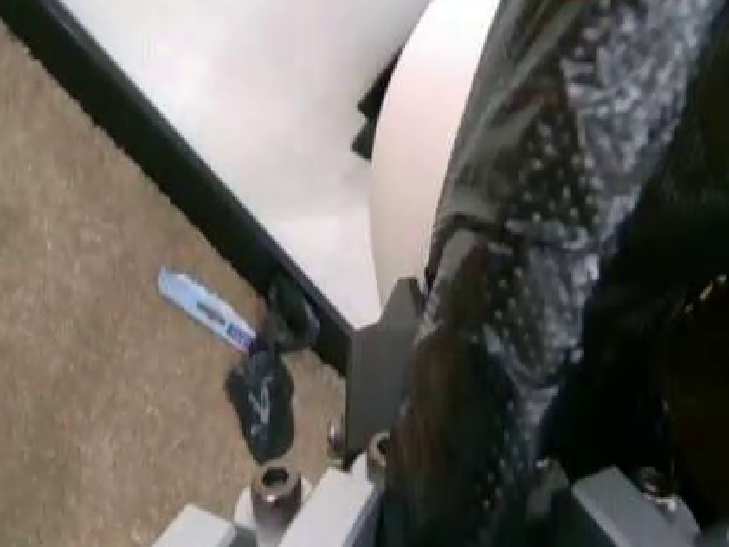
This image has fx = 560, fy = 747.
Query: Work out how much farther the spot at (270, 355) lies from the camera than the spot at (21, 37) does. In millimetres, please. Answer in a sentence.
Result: The gap is 102 mm.
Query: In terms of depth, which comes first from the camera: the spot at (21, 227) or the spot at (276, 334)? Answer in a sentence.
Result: Pretty sure it's the spot at (21, 227).
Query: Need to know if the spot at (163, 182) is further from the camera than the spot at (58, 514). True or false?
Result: true
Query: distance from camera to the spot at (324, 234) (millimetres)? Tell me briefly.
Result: About 529 mm from the camera.
